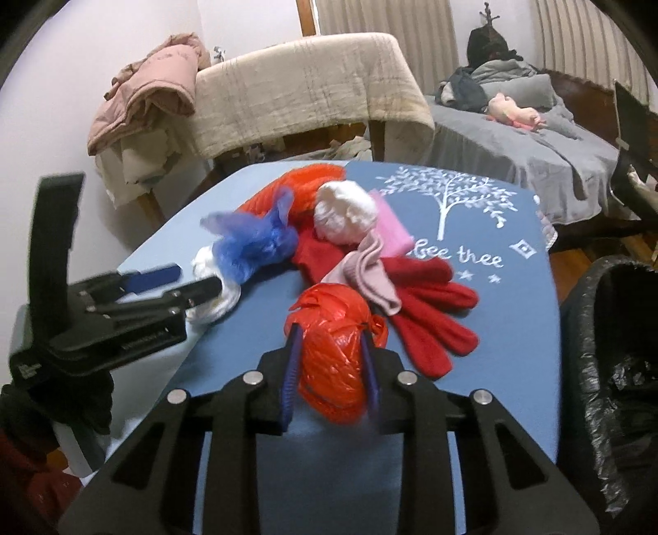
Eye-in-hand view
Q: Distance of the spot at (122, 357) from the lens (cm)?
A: 9.0
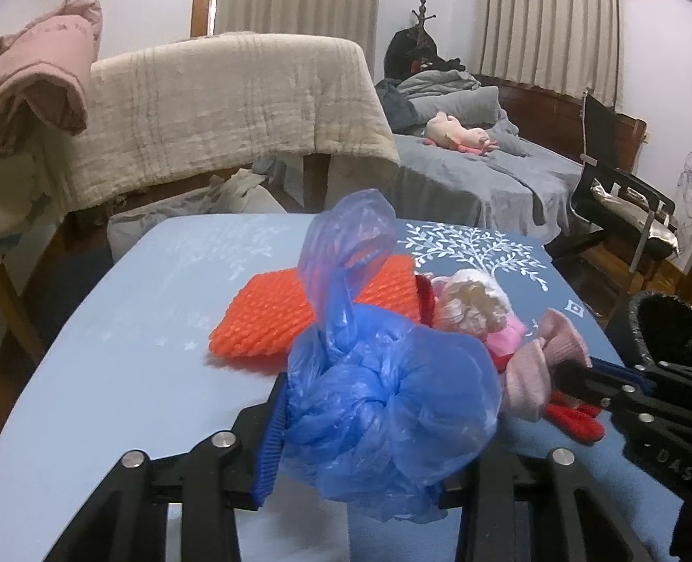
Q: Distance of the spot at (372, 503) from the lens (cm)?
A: 7.1
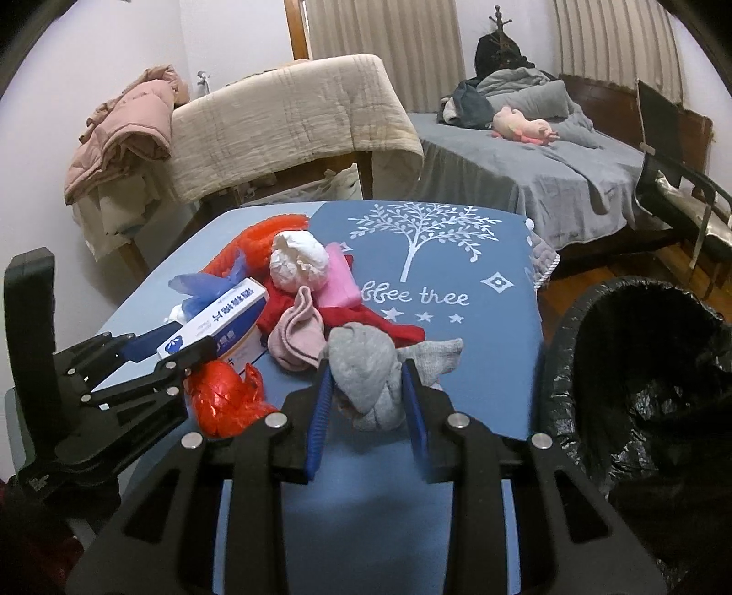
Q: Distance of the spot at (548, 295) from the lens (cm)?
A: 89.7
